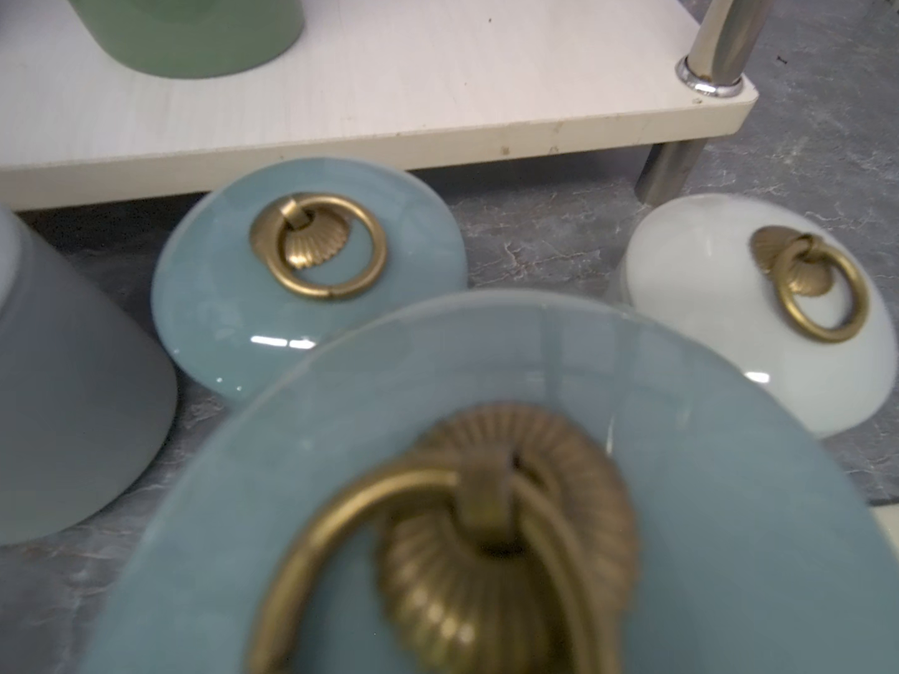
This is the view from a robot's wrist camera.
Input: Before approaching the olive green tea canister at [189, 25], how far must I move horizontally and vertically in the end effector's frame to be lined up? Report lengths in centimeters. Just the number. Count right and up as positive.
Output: (-10.7, 11.3)
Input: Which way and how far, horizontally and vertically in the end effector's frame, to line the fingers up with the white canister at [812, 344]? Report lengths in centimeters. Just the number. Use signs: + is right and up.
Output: (7.3, 4.2)
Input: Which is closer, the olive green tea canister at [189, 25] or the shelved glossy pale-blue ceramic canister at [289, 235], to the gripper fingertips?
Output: shelved glossy pale-blue ceramic canister
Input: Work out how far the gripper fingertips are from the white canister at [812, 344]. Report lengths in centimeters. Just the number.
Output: 8.8
